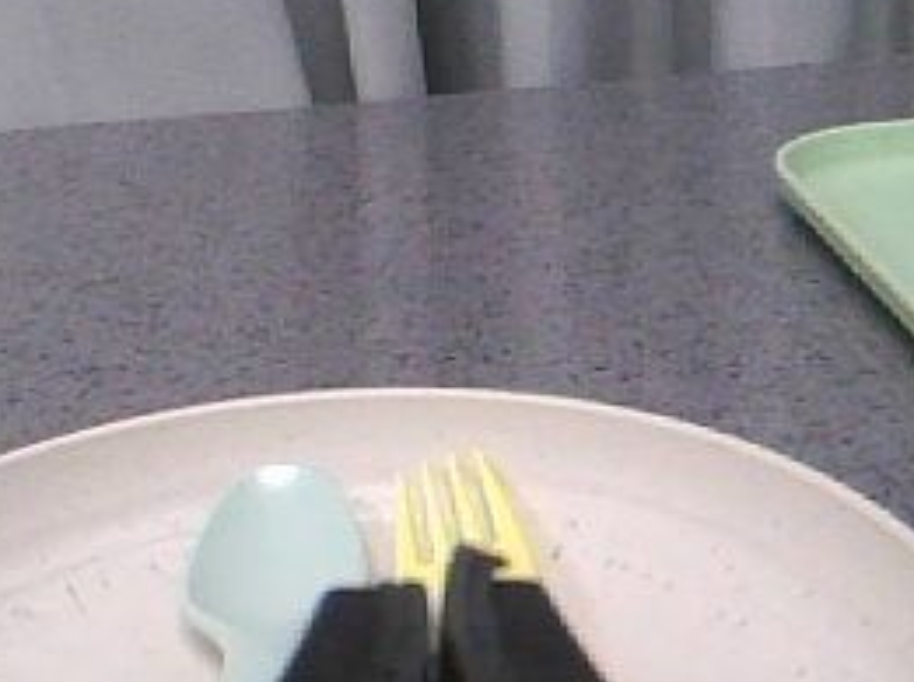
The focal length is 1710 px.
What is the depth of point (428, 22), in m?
0.652
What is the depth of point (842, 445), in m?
0.356
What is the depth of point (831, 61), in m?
0.656
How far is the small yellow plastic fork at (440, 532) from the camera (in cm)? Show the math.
True size ≈ 2.4 cm
Edges: (395, 545), (519, 510)
Apparent size = sqrt((519 - 395)^2 + (545 - 510)^2) = 129 px
Distance from the camera = focal length * true size / apparent size = 1710 * 2.4 / 129 = 31.8 cm
